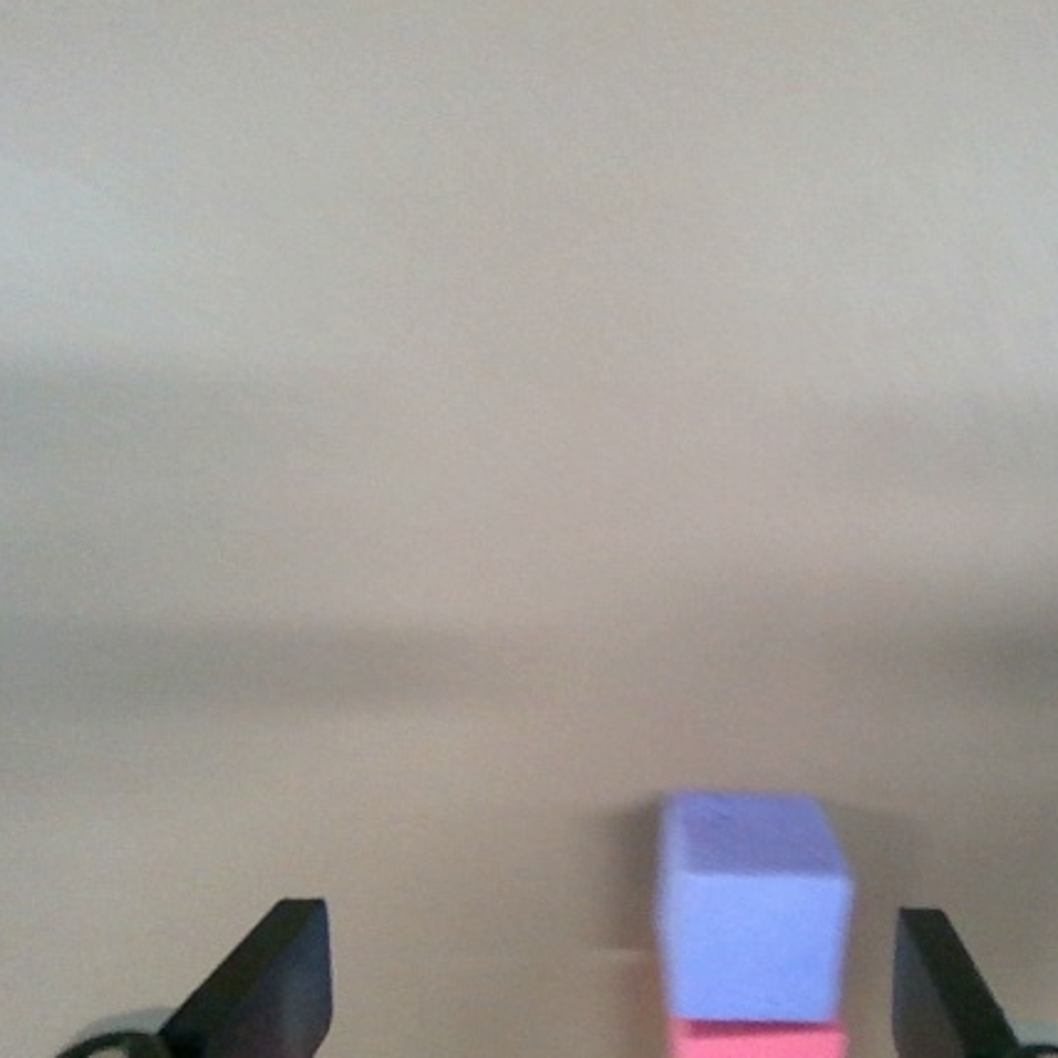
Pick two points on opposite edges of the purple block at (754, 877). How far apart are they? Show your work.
Physical size ≈ 8.2 cm
Opposite edges: (751, 1018), (756, 795)
Size in pixels = √((756 − 751)² + (1018 − 795)²) = 223 px
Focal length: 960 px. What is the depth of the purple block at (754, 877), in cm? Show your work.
Depth = focal length × physical size / size in pixels = 960 × 8.2 / 223 = 35.3 cm
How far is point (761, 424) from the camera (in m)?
0.350
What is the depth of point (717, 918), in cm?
33.2
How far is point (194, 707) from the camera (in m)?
0.358
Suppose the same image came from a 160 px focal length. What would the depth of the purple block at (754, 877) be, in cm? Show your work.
Depth = focal length × physical size / size in pixels = 160 × 8.2 / 223 = 5.9 cm
